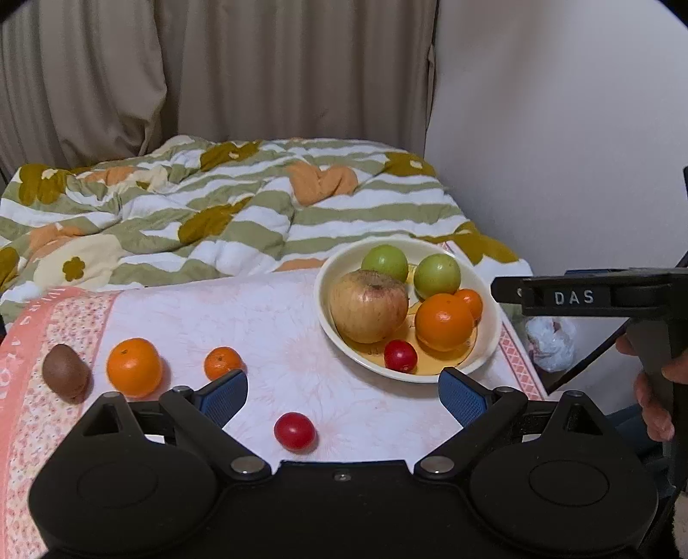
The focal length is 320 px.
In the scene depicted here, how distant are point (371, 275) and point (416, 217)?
1.869 ft

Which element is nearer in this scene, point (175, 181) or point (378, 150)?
point (175, 181)

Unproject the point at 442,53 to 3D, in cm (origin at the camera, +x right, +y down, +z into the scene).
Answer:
(38.9, -96.5, 94.0)

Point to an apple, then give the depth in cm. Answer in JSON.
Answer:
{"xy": [369, 306], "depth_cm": 26.8}

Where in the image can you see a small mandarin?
(222,362)

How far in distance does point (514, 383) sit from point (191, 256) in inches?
23.68

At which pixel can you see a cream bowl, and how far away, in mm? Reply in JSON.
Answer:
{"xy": [490, 344], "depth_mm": 285}

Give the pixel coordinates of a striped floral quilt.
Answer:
(241, 207)

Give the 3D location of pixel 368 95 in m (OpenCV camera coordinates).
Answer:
(0.110, -0.905, 1.213)

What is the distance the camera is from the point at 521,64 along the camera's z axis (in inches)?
24.01

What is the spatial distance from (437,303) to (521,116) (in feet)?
2.531

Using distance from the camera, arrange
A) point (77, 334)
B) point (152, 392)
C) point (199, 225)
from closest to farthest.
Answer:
point (152, 392), point (77, 334), point (199, 225)

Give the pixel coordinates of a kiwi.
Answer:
[66, 373]

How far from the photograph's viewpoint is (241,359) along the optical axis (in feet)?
0.920

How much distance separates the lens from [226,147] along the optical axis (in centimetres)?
104.4

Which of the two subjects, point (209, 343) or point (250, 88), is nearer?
point (209, 343)

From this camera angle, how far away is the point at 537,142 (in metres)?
0.664

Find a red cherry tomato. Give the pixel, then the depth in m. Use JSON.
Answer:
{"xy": [400, 356], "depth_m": 0.277}

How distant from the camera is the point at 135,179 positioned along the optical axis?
2.788 feet

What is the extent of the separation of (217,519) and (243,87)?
1.428 m

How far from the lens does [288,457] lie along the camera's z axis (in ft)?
0.768

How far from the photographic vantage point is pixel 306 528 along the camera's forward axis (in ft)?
0.146

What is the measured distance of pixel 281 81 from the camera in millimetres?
1076
